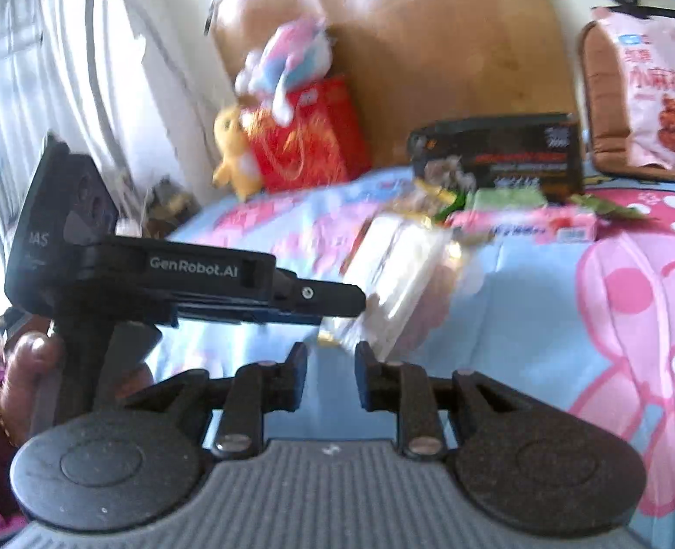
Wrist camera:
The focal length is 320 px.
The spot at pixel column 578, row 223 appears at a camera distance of 7.7 in.
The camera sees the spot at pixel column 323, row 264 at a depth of 12.2 in.
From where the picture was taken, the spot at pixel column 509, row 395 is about 2.8 in away.
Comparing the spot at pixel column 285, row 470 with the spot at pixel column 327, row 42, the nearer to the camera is the spot at pixel column 285, row 470.
